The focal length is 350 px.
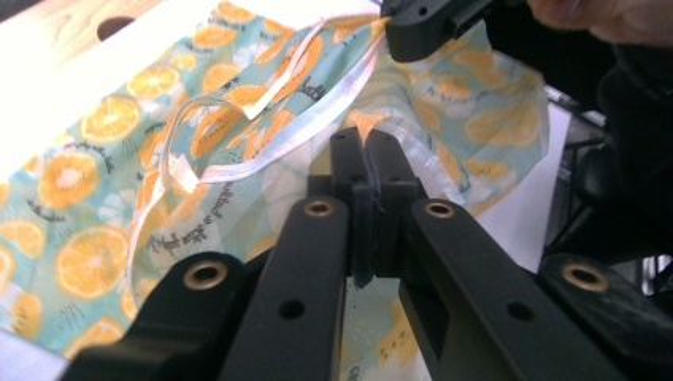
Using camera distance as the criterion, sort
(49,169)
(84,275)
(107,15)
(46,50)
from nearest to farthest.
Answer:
(84,275) < (49,169) < (46,50) < (107,15)

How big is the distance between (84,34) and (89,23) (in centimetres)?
1.8

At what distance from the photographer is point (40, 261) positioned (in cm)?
24.4

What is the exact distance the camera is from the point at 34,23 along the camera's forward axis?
0.357 m

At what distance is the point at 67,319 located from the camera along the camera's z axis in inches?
9.22

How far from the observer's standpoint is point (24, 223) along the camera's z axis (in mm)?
252

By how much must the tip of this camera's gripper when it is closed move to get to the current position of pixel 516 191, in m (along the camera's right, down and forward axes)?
(0.200, 0.005, 0.282)

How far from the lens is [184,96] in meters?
0.330

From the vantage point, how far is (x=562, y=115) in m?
0.463

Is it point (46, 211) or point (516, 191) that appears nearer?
point (46, 211)

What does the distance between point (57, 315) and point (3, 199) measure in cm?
10.0

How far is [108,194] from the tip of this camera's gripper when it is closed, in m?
0.256

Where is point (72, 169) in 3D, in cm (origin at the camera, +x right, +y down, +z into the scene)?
(-21.6, -1.8, 27.9)

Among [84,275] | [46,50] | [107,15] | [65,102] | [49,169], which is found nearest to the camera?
[84,275]

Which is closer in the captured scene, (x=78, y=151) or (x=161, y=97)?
(x=78, y=151)

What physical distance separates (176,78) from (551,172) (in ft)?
1.414

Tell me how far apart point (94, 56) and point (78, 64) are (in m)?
0.016

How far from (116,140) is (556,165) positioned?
474mm

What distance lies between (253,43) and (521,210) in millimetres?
352

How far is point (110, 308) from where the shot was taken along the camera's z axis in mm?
241

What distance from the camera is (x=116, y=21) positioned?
0.383 m

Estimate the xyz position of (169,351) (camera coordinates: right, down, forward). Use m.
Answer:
(-0.019, 0.019, 0.040)

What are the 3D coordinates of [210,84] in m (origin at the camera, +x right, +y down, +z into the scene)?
(-0.127, -0.107, 0.347)

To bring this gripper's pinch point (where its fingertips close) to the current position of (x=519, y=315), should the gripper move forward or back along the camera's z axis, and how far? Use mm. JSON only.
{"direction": "back", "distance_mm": 61}

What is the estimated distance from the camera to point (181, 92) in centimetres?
33.1

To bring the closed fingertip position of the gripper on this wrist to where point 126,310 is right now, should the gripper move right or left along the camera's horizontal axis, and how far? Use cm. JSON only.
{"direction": "left", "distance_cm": 15.4}

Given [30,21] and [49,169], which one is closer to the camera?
[49,169]
